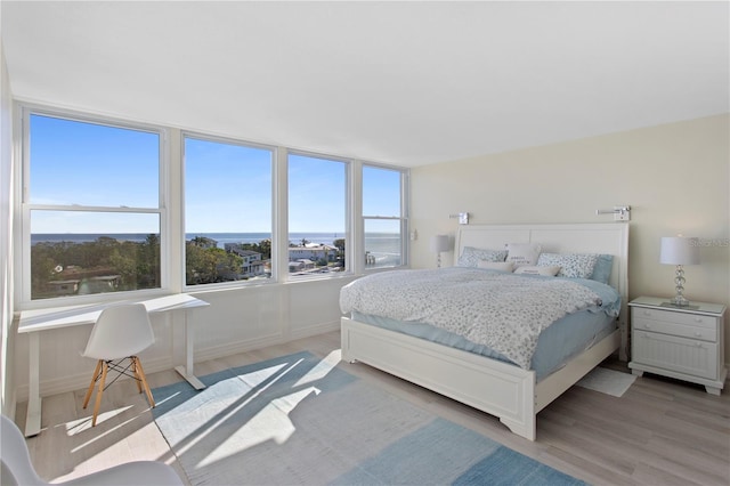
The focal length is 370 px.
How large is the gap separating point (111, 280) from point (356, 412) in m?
2.57

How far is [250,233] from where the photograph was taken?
4387mm

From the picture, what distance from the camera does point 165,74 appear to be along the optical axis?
2.51 metres

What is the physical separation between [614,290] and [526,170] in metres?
1.84

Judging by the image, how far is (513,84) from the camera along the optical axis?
270 cm

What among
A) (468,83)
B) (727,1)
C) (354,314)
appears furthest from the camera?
(354,314)

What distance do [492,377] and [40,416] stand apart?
3191 millimetres

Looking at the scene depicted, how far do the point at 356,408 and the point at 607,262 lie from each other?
295 cm

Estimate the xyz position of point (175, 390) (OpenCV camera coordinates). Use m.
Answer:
(-1.60, 1.25, 3.14)

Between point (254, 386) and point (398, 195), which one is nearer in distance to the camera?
point (254, 386)

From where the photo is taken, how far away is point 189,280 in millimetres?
3945

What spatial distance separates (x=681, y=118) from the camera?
3504 millimetres

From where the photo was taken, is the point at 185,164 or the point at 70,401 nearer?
the point at 70,401

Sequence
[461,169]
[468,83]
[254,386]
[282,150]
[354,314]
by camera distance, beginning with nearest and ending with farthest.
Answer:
[468,83] → [254,386] → [354,314] → [282,150] → [461,169]

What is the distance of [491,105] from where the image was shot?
10.3 ft

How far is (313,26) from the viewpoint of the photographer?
6.37ft

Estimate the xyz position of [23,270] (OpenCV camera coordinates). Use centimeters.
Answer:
(-276, 23, 301)

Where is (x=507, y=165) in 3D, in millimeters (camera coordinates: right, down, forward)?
(1881, -1020, 4938)

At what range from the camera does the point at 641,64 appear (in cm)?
237

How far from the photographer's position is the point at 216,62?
7.64 ft

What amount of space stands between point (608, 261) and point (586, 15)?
2786 mm

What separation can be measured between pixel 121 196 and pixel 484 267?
3887mm

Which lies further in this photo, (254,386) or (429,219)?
(429,219)
